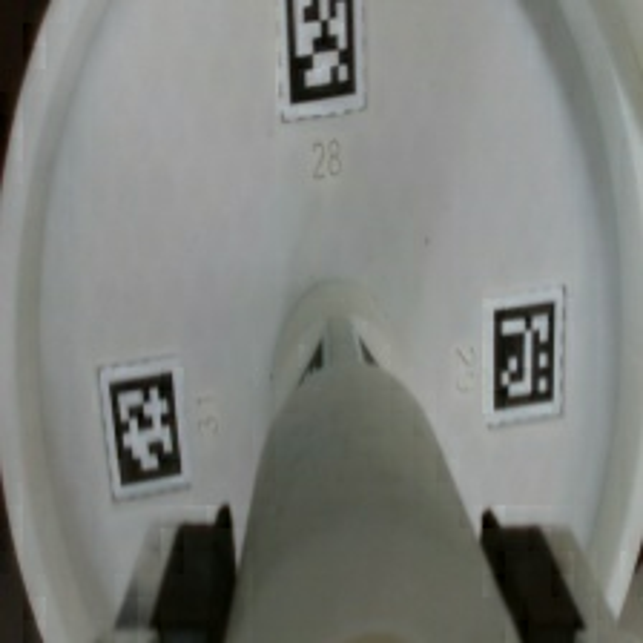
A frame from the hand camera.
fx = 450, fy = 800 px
3D distance between pixel (604, 225) and pixel (566, 449): 1.8 inches.
3D distance between pixel (423, 259) and pixel (371, 110): 1.2 inches.
3D distance between pixel (53, 305) and pixel (532, 130): 6.0 inches.
pixel (371, 110) depth value: 5.5 inches.
